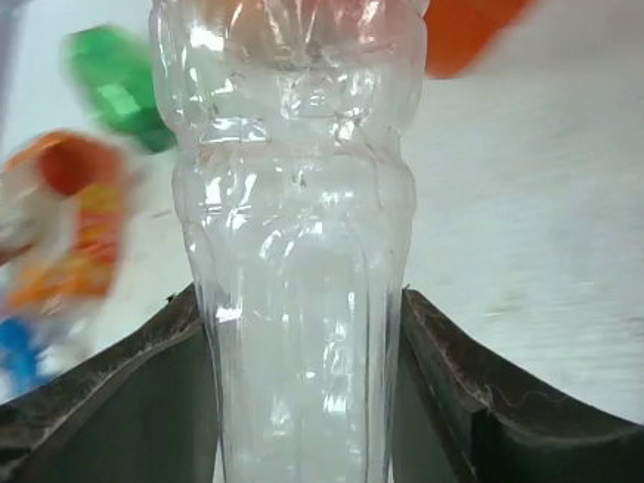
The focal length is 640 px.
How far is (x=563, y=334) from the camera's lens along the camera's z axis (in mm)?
256

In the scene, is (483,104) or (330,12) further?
(483,104)

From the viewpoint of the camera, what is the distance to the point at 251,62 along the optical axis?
12.3 centimetres

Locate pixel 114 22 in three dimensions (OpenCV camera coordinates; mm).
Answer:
(-203, -214, 616)

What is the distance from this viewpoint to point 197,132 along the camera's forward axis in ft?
0.412

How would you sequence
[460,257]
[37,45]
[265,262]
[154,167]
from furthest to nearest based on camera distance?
1. [37,45]
2. [154,167]
3. [460,257]
4. [265,262]

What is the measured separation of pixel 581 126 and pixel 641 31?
0.144 ft

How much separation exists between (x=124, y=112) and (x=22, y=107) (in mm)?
348

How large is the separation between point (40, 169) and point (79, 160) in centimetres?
2.9

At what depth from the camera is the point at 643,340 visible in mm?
235

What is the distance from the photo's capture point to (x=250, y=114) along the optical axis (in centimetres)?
12.4

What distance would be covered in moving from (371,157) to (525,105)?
0.615ft

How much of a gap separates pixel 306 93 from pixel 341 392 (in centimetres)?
5.8

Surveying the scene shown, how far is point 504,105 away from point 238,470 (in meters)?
0.225

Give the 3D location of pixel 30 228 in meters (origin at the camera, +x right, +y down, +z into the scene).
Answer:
(-0.226, -0.010, 0.494)

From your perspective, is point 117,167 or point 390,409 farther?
point 117,167

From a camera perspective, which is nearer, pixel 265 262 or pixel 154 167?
pixel 265 262

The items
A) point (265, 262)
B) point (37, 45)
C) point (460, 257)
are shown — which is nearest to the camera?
point (265, 262)

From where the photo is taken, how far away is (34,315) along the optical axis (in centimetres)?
50.7

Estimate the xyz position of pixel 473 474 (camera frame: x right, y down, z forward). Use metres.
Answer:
(0.016, 0.024, 0.067)

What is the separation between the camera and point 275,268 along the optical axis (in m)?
0.122

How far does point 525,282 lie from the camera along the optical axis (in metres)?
0.271

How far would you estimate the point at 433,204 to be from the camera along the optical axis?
1.026 feet
